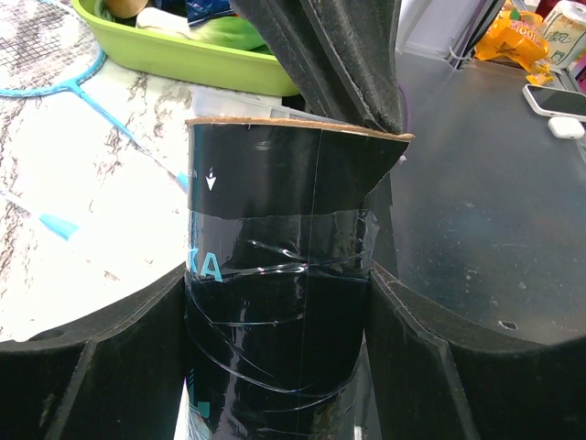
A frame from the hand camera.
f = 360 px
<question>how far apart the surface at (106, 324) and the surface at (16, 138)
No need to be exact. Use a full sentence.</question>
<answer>The actual distance between the surface at (106, 324) and the surface at (16, 138) is close to 45 cm.</answer>
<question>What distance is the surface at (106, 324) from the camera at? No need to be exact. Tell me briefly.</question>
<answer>The surface at (106, 324) is at a depth of 8 cm.</answer>
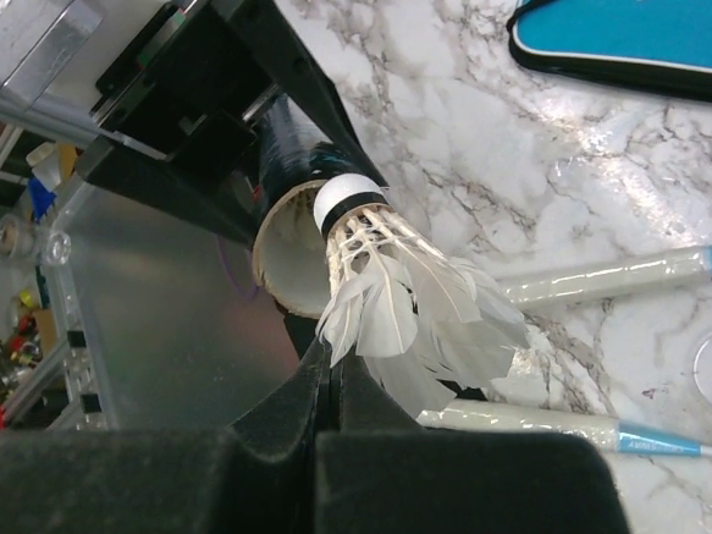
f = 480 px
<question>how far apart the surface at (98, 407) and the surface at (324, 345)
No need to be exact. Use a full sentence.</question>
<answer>The actual distance between the surface at (98, 407) and the surface at (324, 345) is close to 75 cm.</answer>
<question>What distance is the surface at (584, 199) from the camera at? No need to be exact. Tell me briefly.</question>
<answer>The surface at (584, 199) is at a depth of 39 cm.</answer>
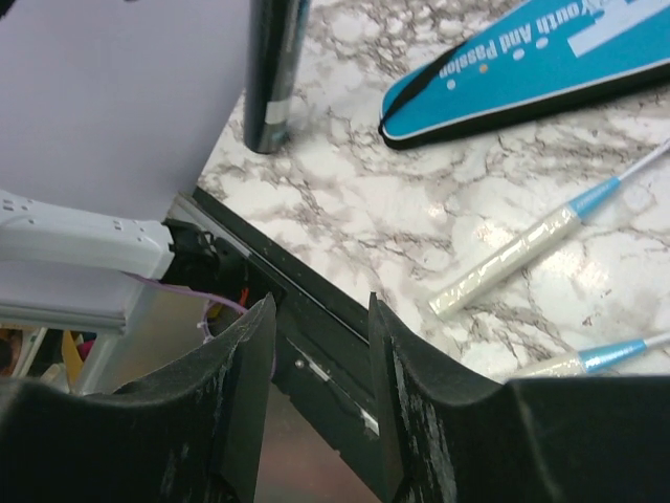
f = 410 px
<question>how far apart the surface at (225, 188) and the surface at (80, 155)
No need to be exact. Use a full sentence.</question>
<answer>The actual distance between the surface at (225, 188) and the surface at (80, 155) is close to 24 cm.</answer>
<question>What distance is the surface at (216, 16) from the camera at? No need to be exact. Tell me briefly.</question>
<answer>The surface at (216, 16) is at a depth of 73 cm.</answer>
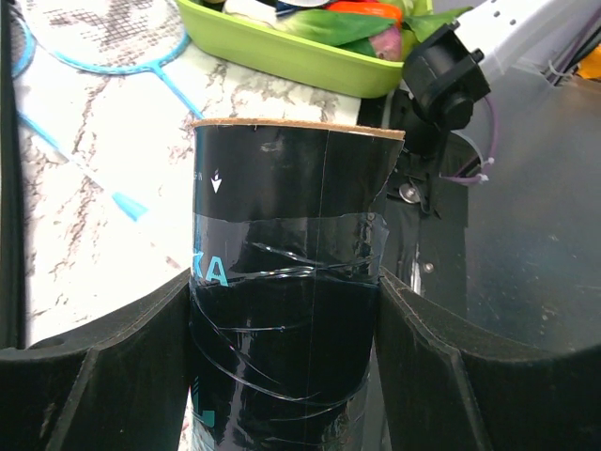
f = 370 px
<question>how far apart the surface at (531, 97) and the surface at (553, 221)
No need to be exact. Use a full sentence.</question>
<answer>The actual distance between the surface at (531, 97) and the surface at (553, 221) is close to 25 cm.</answer>
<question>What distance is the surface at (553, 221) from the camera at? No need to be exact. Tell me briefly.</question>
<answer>The surface at (553, 221) is at a depth of 49 cm.</answer>
